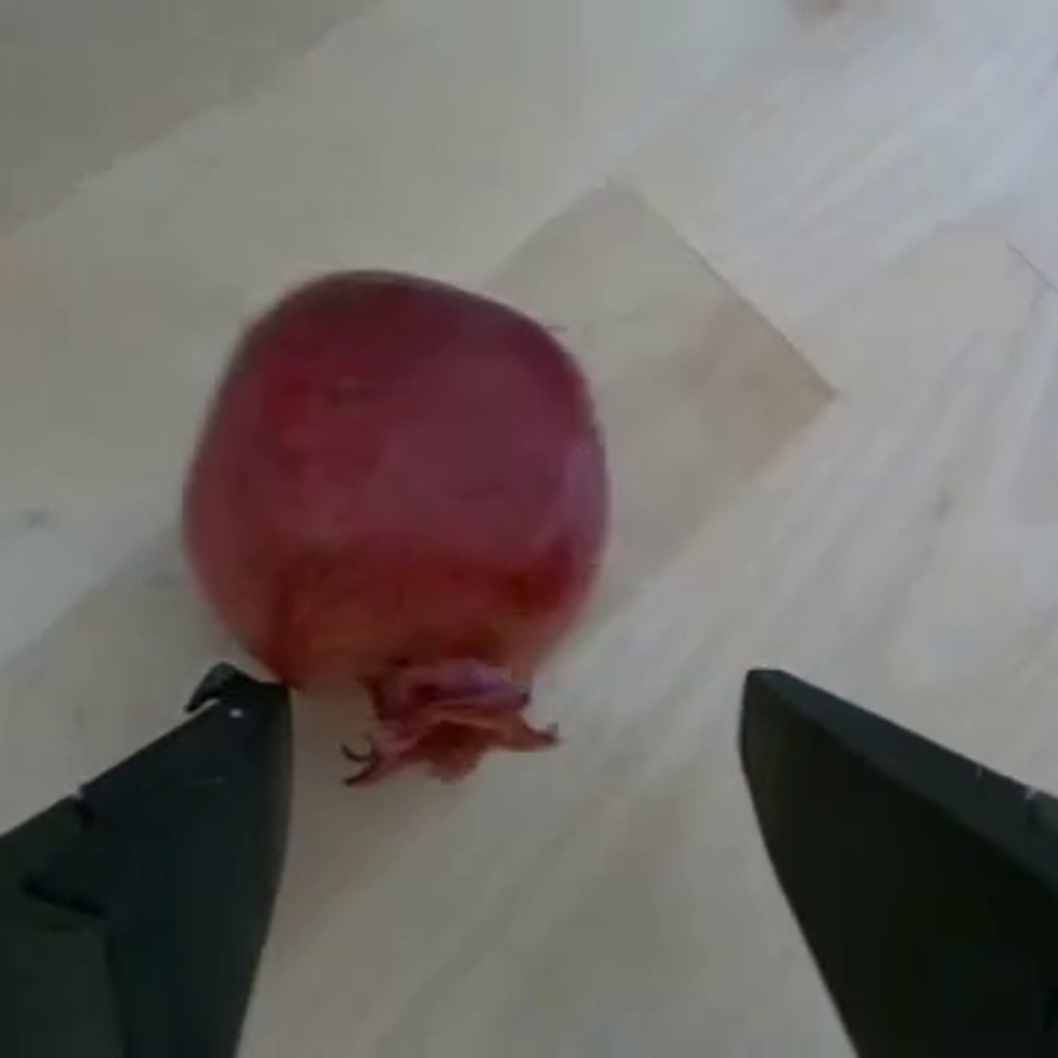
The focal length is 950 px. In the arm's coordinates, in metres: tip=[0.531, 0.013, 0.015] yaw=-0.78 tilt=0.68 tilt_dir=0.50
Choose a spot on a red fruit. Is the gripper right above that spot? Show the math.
Red fruit: pixel (395, 477)
Where the gripper would land: (512, 704)
Offset right in the picture ≈ -0.018 m
Offset up in the picture ≈ 0.019 m
Picture right, in the arm's axes = (cos(yaw), sin(yaw)) = (cos(-0.78), sin(-0.78)) = (0.711, -0.703)
Picture up, in the arm's axes = (-sin(yaw), cos(yaw)) = (0.703, 0.711)
Move = offset right × picture right + offset up × picture up = -0.018 × (0.711, -0.703) + 0.019 × (0.703, 0.711) = (0.001, 0.026) m
New position = tip + move = (0.531, 0.013) + (0.001, 0.026) = (0.532, 0.039) m
Distance to move = √(0.001² + 0.026²) = 0.026 m
Lined up (within 0.02 m)? 0.026 ≥ 0.02, so no
